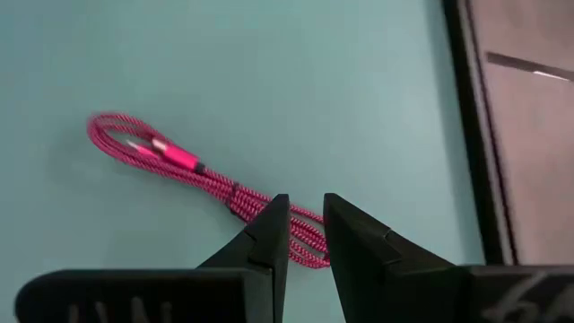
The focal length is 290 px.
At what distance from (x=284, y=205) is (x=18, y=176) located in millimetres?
133

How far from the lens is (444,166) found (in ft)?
0.70

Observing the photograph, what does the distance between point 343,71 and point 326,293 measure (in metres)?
0.14

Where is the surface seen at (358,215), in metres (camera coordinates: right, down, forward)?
(0.022, 0.017, 0.086)

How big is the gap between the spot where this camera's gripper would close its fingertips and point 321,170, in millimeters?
77

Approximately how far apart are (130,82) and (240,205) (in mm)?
91

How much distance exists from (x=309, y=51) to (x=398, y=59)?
7.4 centimetres

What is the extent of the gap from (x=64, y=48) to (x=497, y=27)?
75.37 inches

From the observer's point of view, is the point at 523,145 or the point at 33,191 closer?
the point at 33,191

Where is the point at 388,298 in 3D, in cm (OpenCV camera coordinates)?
(2.1, 2.8, 5.9)

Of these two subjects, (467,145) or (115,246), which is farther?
(467,145)

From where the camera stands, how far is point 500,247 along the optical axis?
0.652 feet

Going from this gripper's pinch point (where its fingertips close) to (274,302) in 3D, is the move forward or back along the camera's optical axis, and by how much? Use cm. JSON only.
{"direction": "back", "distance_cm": 5.1}

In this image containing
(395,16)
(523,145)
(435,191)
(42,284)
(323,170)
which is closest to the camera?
(42,284)

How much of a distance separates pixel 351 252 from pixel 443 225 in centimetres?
15.6

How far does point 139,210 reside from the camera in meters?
0.15

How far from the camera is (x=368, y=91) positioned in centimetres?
20.7

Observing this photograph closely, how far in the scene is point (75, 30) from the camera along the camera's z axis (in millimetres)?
156

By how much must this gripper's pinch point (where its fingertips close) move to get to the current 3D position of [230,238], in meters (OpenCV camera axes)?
(-0.040, 0.025, 0.050)

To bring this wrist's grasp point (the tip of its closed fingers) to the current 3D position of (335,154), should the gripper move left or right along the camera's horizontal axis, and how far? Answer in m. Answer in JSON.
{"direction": "right", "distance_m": 0.023}

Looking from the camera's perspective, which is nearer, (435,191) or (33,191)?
(33,191)

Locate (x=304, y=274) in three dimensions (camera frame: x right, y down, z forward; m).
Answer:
(0.011, 0.067, 0.167)

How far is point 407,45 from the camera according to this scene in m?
0.23

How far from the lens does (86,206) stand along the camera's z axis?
142mm

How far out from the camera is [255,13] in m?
0.19

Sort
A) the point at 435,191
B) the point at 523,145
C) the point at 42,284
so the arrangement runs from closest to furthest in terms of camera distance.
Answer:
the point at 42,284 < the point at 435,191 < the point at 523,145

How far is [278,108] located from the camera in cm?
18.3
